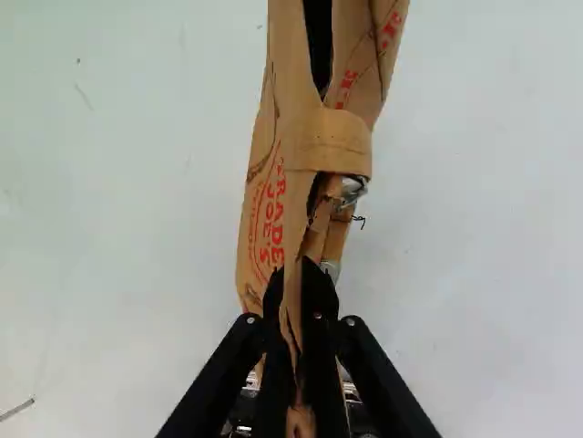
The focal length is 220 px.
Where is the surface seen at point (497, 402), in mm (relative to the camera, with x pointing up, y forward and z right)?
(-563, 674, 636)

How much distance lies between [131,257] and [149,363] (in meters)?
0.33

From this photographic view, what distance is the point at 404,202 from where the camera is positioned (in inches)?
22.16

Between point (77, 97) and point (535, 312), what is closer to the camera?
point (77, 97)

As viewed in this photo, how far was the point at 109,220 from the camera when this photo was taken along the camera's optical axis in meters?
0.57

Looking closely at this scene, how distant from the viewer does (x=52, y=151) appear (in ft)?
1.77

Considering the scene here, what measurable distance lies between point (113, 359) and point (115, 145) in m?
0.62

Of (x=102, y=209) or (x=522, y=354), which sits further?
(x=522, y=354)

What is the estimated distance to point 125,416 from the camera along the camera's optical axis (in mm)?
687

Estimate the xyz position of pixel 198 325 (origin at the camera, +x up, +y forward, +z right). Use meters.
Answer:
(-0.280, 0.626, -0.294)

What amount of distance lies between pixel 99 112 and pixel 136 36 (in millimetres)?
201

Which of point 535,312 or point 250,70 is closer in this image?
point 250,70

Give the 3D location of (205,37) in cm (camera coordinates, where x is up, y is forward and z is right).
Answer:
(44.0, 49.8, -22.1)

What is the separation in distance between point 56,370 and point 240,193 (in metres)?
0.82

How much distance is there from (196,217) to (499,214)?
79.7cm

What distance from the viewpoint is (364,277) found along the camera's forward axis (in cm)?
60.0

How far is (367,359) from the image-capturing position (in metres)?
0.10

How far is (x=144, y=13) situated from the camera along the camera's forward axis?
487 mm

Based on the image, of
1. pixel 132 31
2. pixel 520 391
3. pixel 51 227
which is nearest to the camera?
pixel 132 31

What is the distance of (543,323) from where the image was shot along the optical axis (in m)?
0.62

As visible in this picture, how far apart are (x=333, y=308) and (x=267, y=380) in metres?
0.06

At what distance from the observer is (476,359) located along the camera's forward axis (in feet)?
2.12

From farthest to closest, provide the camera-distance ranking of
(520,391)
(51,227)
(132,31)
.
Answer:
1. (520,391)
2. (51,227)
3. (132,31)
